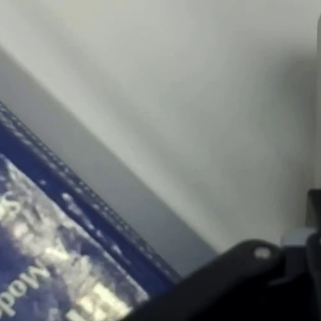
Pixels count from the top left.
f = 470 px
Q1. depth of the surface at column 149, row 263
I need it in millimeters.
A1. 168mm

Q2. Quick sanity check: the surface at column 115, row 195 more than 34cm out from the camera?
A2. nope

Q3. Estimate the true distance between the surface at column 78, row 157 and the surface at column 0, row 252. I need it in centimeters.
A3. 6.4cm

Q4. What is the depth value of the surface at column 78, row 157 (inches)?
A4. 8.7in

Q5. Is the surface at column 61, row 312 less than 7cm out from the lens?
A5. nope

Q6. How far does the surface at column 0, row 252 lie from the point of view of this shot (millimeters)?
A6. 168mm

